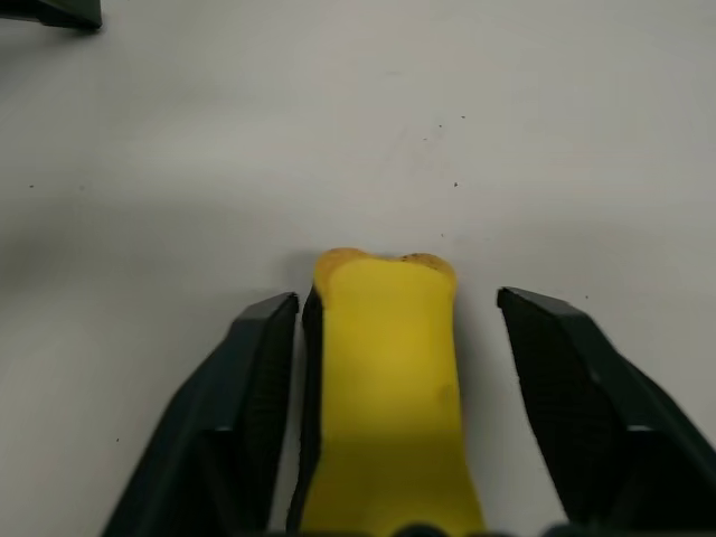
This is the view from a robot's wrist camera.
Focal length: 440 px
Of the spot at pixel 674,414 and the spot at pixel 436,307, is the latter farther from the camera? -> Yep
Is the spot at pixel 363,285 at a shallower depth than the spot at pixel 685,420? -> Nope
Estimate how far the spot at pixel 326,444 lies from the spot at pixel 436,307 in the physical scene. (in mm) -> They're about 39 millimetres apart.
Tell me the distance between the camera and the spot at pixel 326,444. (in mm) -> 85 millimetres, roughly.
